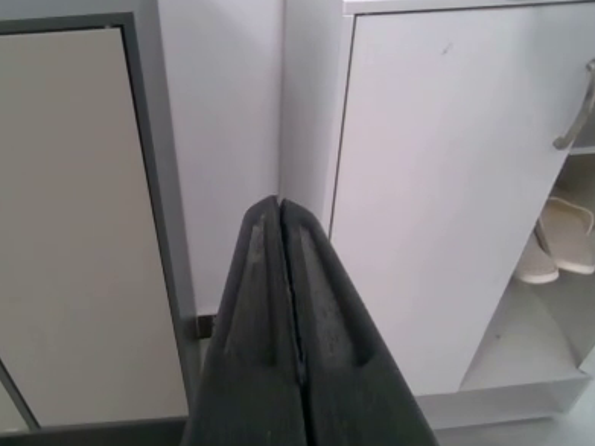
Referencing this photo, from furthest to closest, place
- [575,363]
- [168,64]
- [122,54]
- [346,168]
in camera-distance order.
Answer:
1. [575,363]
2. [168,64]
3. [346,168]
4. [122,54]

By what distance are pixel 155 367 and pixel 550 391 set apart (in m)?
0.699

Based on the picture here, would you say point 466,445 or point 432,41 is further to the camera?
point 466,445

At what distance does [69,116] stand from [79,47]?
59 mm

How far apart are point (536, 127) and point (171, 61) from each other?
428 millimetres

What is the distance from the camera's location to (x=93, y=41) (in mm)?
362

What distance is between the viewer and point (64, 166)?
422 mm

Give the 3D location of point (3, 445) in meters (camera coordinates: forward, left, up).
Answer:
(0.772, 0.487, -0.370)

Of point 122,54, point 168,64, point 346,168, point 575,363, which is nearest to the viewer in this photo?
point 122,54

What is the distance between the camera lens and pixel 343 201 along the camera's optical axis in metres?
0.507

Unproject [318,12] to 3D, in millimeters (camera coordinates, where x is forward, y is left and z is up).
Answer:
(459, -17, 187)

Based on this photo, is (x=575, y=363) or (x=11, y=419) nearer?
(x=11, y=419)

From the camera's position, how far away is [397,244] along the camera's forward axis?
1.849ft

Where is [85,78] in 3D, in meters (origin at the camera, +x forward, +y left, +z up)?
(0.378, 0.165, 0.113)

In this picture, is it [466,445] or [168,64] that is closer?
[168,64]

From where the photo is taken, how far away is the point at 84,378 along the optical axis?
624 mm

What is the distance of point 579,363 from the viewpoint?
2.736ft

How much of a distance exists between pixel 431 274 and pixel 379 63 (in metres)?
0.280

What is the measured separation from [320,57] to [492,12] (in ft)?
0.464

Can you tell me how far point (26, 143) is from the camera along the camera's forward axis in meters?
0.403

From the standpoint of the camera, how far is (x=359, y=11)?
39.1cm

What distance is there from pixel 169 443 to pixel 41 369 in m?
0.293

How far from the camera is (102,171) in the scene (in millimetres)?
431
